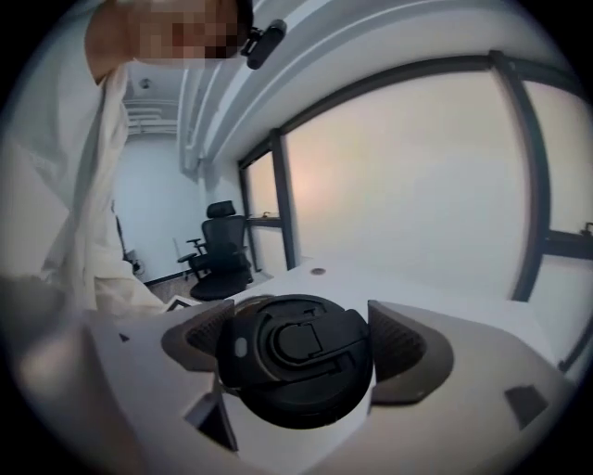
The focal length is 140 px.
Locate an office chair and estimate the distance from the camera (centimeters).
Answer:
[220, 250], 148.9 centimeters

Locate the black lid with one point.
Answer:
(295, 357)

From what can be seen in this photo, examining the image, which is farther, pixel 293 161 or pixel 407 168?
pixel 293 161

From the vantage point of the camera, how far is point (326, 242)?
1173mm

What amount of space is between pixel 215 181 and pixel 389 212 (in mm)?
2564

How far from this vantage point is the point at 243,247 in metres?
1.48

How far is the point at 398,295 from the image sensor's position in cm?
38.6

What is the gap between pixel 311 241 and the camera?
1302 millimetres

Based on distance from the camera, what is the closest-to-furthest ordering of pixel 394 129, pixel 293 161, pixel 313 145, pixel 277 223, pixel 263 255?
1. pixel 394 129
2. pixel 313 145
3. pixel 293 161
4. pixel 277 223
5. pixel 263 255

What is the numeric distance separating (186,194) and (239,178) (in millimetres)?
1261

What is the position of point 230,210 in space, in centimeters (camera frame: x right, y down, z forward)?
(-81.2, -29.3, 159.6)

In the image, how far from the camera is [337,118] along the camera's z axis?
2.753 ft

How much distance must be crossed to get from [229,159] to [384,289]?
8.045 ft

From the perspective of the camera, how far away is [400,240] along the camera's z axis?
2.388ft

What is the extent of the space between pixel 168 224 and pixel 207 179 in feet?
3.77

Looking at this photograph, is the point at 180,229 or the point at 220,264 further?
the point at 180,229

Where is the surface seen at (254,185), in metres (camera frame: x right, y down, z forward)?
(-0.614, -0.704, 1.904)

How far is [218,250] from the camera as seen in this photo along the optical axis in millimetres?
1487

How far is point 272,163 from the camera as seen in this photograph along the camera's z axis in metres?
1.37
